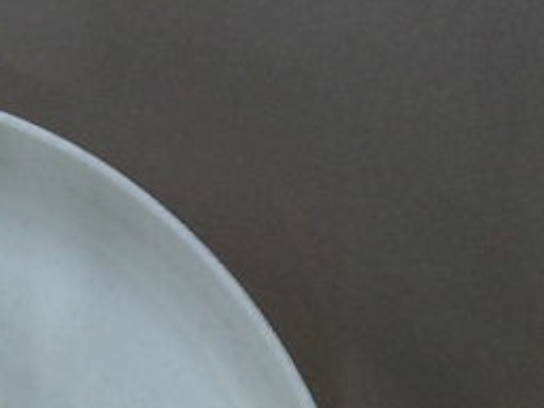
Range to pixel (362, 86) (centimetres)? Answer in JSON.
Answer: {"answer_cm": 18.8}
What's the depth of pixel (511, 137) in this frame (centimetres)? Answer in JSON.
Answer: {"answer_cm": 18.4}
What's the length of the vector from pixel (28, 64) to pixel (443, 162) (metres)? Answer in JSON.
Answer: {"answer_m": 0.085}
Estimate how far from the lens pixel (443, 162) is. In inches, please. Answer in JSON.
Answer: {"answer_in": 7.3}
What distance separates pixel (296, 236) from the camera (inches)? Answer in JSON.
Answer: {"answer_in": 7.5}
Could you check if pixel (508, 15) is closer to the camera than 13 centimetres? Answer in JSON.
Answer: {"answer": false}
